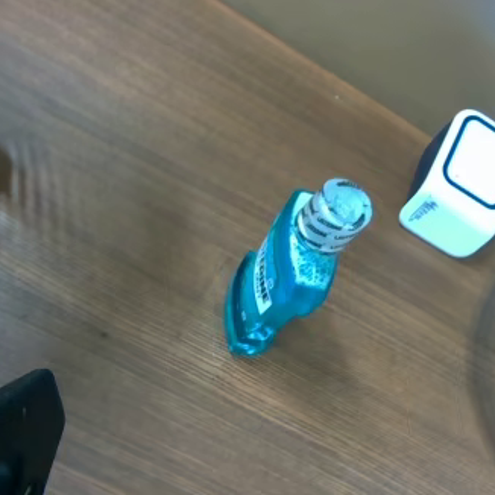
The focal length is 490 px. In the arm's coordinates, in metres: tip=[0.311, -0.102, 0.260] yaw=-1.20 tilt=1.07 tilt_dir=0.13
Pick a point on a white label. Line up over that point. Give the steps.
White label: at (260, 287)
Where the gripper would land: (130, 488)
Offset right in the image ≈ 0.050 m
Offset up in the image ≈ 0.112 m
Image right, in the arm's axes = (cos(yaw), sin(yaw)) = (cos(-1.20), sin(-1.20)) = (0.362, -0.932)
Image up, in the arm's axes = (-sin(yaw), cos(yaw)) = (0.932, 0.362)
Move = offset right × image right + offset up × image up = 0.050 × (0.362, -0.932) + 0.112 × (0.932, 0.362) = (0.122, -0.006) m
Target = tip + move = (0.311, -0.102) + (0.122, -0.006) = (0.433, -0.108) m
Distance to move = √(0.122² + (-0.006)²) = 0.122 m
Lined up before the move (within 0.02 m)? 0.122 ≥ 0.02, so no
